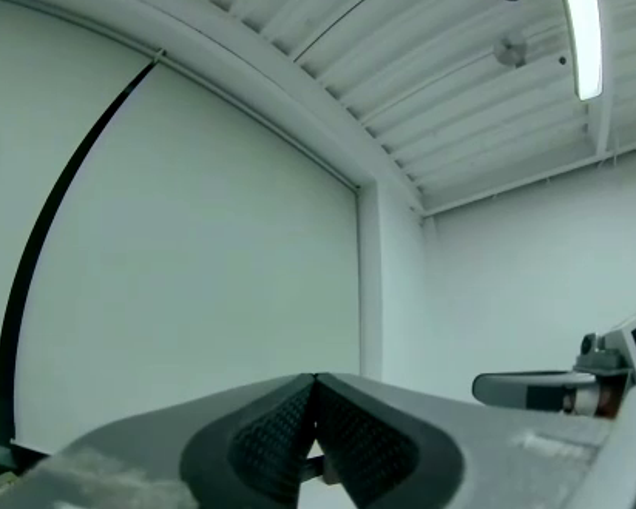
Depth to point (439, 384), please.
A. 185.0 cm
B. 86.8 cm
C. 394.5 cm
A
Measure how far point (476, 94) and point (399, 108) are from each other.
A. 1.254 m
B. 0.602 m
B
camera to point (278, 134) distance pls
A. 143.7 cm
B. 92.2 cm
A
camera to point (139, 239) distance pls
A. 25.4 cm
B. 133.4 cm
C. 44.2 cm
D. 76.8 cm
D
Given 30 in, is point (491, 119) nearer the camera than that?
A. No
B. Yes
A
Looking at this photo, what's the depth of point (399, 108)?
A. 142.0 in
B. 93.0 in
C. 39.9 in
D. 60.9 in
D
